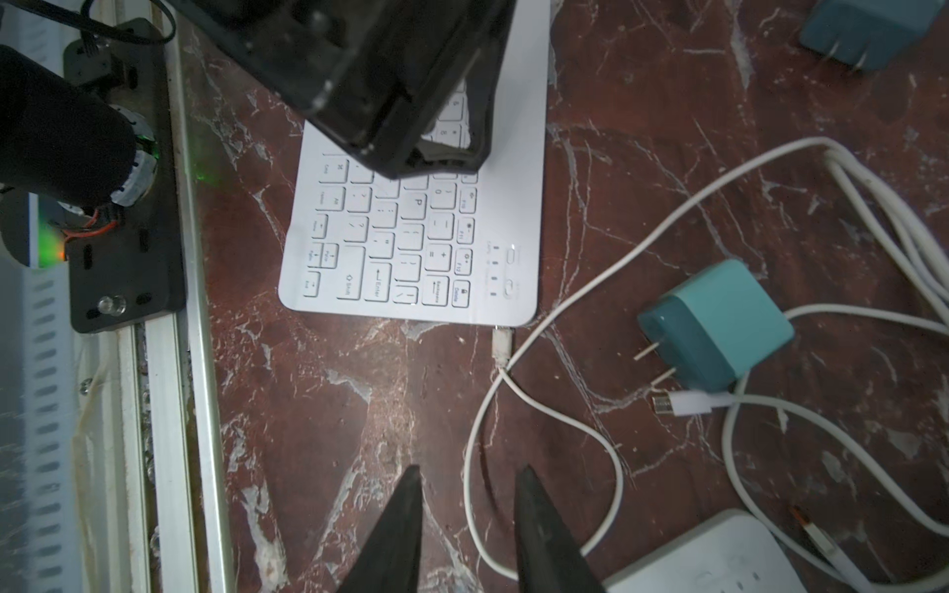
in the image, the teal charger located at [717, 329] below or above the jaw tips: Above.
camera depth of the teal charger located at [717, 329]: 14.4 centimetres.
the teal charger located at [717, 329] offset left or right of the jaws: Right by 10.8 centimetres.
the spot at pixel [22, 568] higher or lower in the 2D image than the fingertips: Lower.
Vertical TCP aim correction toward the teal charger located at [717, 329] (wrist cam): Up.
